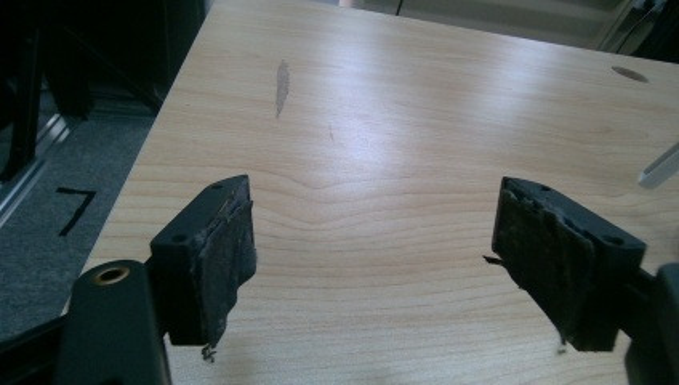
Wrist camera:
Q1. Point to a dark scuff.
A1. (284, 84)

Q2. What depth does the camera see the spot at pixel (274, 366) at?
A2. 11.7 cm

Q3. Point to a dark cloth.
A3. Not in the image

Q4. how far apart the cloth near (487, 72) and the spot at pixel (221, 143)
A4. Not in view

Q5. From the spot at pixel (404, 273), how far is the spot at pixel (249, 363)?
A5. 7.4 cm

